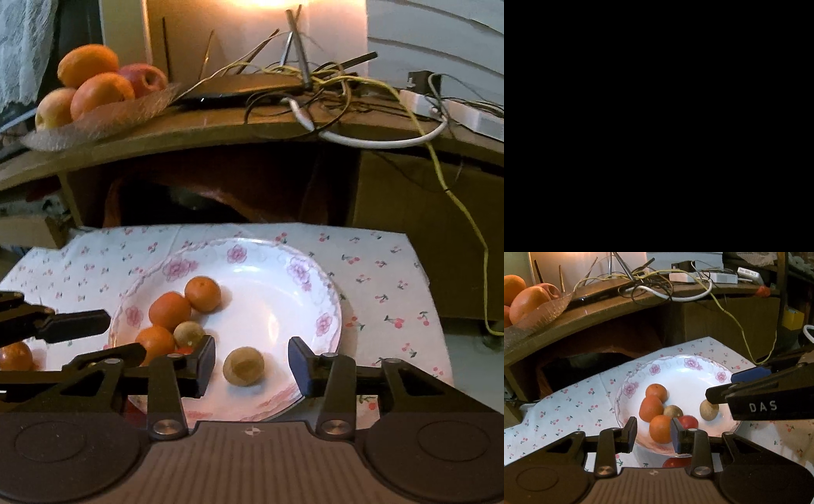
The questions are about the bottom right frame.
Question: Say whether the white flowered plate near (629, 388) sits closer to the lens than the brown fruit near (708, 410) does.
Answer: no

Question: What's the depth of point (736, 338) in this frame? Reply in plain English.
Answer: It's 43.8 centimeters away.

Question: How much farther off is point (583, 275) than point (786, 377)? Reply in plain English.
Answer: Around 42.3 centimeters deeper.

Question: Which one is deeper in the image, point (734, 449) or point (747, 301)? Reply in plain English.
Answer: Point (747, 301) is further away.

